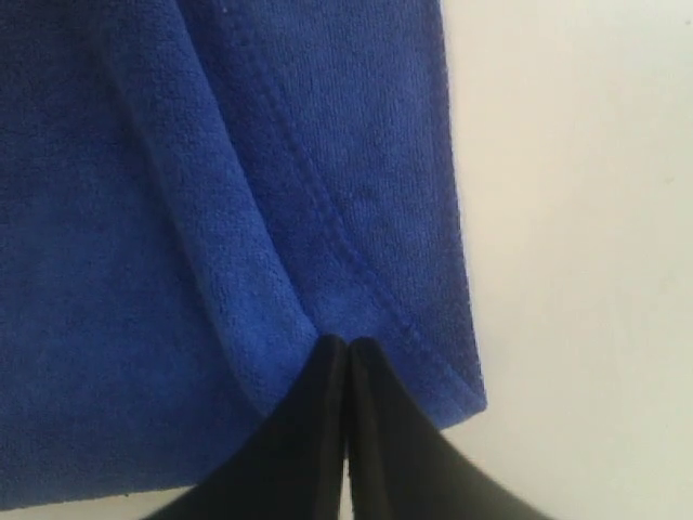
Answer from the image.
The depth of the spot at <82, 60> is 6 inches.
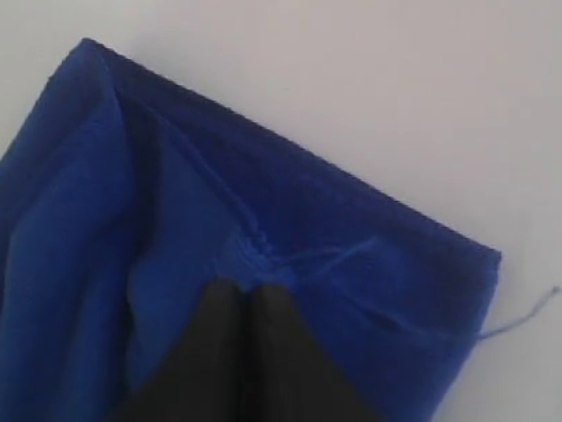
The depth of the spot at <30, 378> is 8 inches.
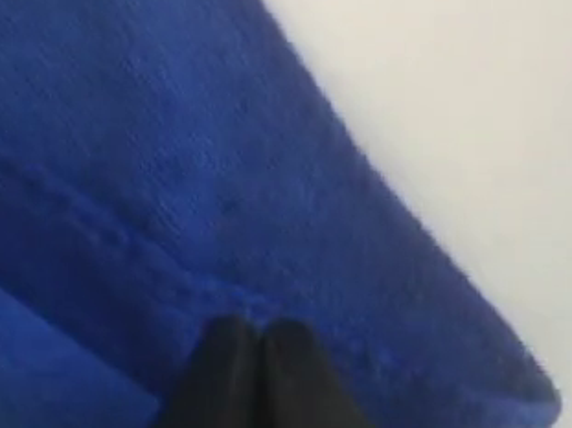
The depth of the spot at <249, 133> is 6 inches.
